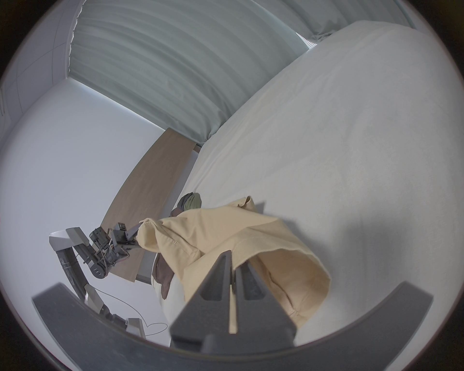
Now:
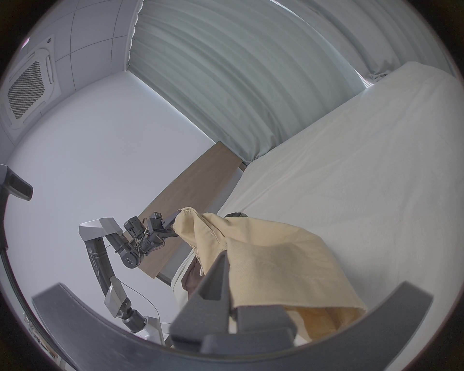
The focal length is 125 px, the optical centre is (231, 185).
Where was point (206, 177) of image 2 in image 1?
[160, 167]
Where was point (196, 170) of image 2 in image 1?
[148, 162]
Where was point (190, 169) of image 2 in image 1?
[142, 162]
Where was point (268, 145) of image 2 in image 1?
[218, 121]
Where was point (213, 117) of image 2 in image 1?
[157, 104]
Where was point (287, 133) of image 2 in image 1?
[233, 106]
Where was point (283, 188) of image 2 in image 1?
[226, 157]
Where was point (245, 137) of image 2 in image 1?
[193, 118]
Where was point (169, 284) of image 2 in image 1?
[149, 282]
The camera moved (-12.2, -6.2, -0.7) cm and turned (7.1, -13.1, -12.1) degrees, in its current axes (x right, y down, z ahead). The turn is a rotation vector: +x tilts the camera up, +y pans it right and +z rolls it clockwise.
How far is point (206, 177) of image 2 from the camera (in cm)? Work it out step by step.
In image 1: (160, 167)
Lens distortion: too large to triangulate
Depth by eye: about 124.1 cm
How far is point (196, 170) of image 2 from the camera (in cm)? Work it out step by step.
In image 1: (148, 162)
Lens distortion: too large to triangulate
Depth by eye: about 121.0 cm
